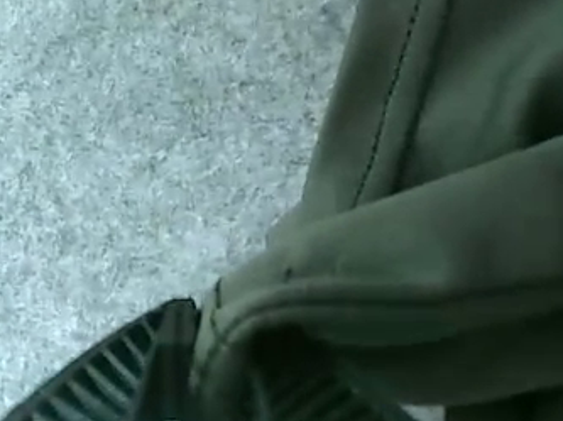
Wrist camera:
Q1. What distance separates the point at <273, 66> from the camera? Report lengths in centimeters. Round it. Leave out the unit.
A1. 19

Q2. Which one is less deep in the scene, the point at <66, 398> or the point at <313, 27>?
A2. point at <66, 398>

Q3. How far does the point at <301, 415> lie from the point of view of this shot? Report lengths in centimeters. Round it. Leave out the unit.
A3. 10

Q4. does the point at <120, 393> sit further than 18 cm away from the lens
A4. no

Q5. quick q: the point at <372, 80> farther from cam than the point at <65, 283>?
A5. no

